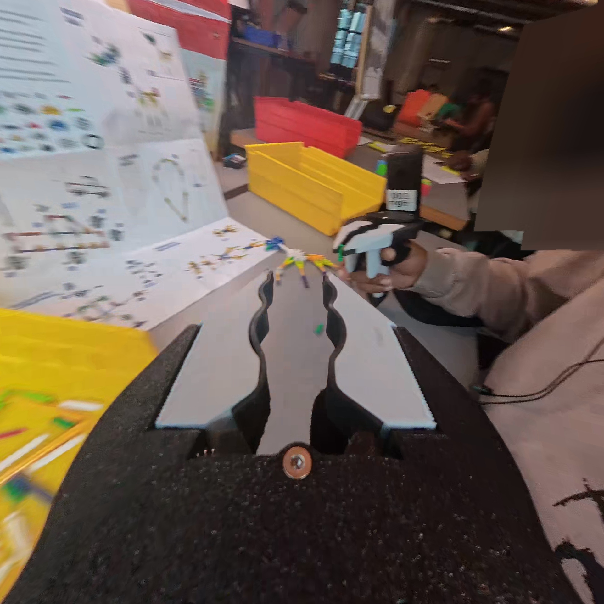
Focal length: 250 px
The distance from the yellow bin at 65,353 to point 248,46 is 338.9 centimeters.
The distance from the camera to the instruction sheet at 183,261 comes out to 41.2 centimeters.
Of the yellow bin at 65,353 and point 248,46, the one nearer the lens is the yellow bin at 65,353.
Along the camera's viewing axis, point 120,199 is 36.6 centimeters out.
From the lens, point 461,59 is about 452.5 centimeters away.
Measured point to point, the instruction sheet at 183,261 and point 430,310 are 41.9 centimeters apart.
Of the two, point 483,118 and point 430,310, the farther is point 483,118.
